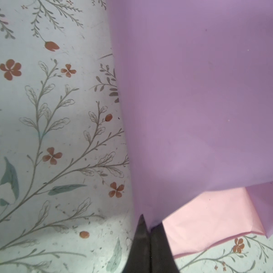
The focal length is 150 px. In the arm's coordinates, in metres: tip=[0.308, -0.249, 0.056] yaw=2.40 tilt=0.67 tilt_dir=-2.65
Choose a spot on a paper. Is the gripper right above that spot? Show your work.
Paper: pixel (217, 94)
Where the gripper would land: (135, 202)
Offset right in the picture ~ 0.037 m
Offset up in the picture ~ 0.072 m
Picture right, in the arm's axes = (cos(yaw), sin(yaw)) = (cos(2.40), sin(2.40)) = (-0.737, 0.675)
Picture up, in the arm's axes = (-sin(yaw), cos(yaw)) = (-0.675, -0.737)
Move = offset right * picture right + offset up * picture up = 0.037 * (-0.737, 0.675) + 0.072 * (-0.675, -0.737) = (-0.076, -0.028) m
New position = tip + move = (0.308, -0.249) + (-0.076, -0.028) = (0.232, -0.277) m
Length of the move = sqrt((-0.076)**2 + (-0.028)**2) = 0.081 m
Lined up (within 0.02 m)? 0.081 >= 0.02, so no
